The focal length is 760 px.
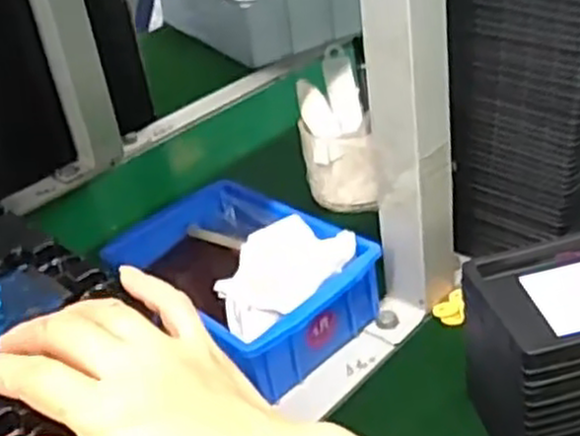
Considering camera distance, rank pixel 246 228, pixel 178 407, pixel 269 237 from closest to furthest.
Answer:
pixel 178 407
pixel 269 237
pixel 246 228

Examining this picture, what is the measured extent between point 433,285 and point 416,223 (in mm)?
69

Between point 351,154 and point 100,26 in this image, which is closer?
point 351,154

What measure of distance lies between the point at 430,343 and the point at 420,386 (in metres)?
0.038

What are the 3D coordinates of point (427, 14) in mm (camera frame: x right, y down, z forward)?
(92, -136, 501)

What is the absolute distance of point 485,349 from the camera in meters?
0.456

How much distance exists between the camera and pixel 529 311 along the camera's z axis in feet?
1.447

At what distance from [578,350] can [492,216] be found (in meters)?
0.211

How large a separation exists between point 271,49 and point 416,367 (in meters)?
0.647

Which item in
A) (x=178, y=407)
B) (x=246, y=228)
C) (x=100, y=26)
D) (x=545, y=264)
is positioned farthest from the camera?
(x=100, y=26)

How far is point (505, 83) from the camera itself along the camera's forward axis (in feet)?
1.803

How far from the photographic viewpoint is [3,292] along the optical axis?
16.73 inches

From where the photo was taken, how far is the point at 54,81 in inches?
33.87

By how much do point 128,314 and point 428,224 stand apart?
0.294 meters

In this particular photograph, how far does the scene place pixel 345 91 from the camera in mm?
615

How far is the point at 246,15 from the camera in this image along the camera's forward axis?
41.82 inches

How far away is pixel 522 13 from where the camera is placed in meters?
0.517

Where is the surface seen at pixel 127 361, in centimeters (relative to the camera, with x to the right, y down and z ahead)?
(-6.9, 6.1, 33.4)

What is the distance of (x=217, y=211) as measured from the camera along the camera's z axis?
2.268ft

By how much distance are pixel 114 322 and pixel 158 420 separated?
0.056m

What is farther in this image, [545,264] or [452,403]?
[452,403]

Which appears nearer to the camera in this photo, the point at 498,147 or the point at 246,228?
the point at 498,147

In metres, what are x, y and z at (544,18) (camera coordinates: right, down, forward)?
(0.173, -0.136, 0.508)
